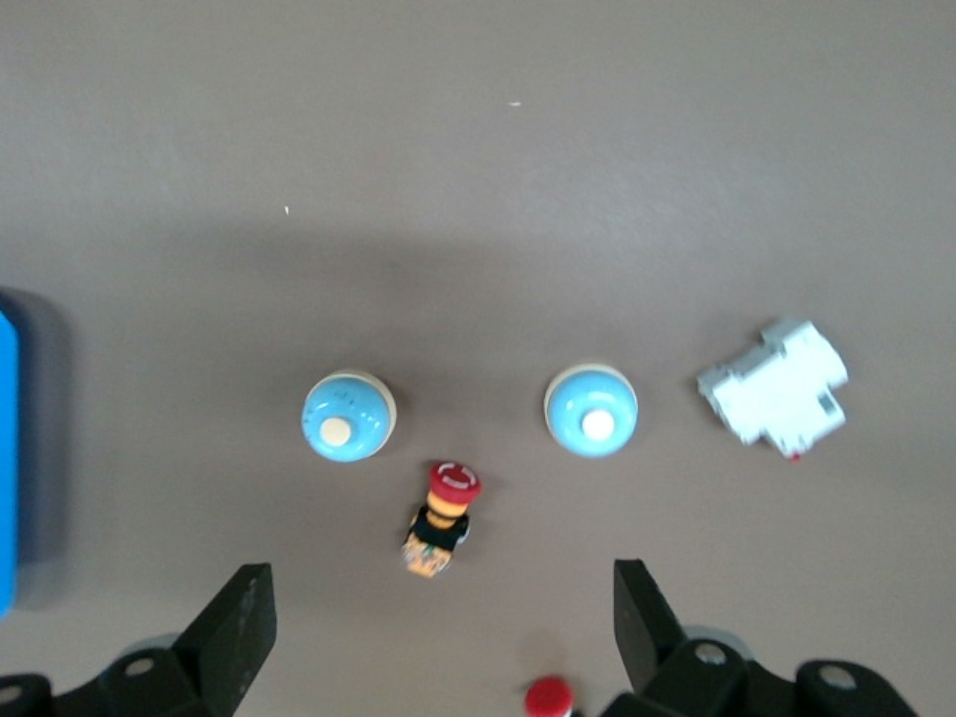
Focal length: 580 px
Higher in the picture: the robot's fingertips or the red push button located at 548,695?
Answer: the robot's fingertips
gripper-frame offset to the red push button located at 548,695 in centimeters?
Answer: right 6.5 centimetres / down 22.8 centimetres / forward 25.2 centimetres
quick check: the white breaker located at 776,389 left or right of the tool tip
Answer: right
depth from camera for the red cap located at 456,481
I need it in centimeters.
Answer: 39.9 centimetres
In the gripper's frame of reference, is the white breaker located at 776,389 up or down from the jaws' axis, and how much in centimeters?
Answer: up 1.9 centimetres
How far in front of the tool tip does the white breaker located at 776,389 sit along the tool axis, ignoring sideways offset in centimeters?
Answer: 20.0 centimetres
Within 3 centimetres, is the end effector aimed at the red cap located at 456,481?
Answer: no
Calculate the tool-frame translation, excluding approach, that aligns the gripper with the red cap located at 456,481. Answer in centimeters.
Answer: left 0.4 centimetres / down 5.1 centimetres
